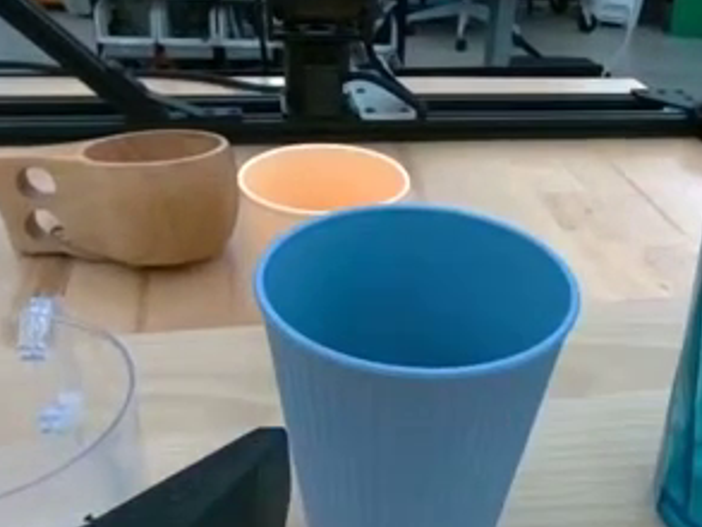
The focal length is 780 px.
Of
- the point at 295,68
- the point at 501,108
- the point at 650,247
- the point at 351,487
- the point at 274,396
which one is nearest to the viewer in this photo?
the point at 351,487

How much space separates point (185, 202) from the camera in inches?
18.40

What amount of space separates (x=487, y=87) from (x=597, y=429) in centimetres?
54.5

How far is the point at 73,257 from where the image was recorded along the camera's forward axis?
1.663 feet

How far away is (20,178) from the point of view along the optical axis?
1.603 ft

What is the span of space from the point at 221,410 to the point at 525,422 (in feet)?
0.517

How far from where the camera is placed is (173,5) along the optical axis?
7.043 feet

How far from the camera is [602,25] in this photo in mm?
4048

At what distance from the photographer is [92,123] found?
2.156 ft

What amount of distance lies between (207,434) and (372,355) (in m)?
0.090

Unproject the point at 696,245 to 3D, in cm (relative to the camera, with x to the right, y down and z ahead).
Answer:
(24.9, -1.3, 53.7)

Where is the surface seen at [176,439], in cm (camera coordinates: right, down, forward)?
(-6.6, 6.7, 30.0)

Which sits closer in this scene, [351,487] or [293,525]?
[351,487]

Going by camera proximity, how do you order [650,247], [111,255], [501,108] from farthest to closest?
[501,108] → [650,247] → [111,255]

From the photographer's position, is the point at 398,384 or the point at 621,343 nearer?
the point at 398,384

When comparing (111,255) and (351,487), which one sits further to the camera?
(111,255)

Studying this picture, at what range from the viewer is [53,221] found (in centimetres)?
50.1

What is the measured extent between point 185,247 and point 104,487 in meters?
0.303

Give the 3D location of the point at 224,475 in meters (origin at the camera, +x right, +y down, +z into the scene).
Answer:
(-0.014, 0.024, 0.088)

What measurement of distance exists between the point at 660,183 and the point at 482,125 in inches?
6.46

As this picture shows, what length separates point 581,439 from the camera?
0.298 m

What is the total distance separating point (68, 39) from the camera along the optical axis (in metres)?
0.620

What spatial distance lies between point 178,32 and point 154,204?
1.836 metres
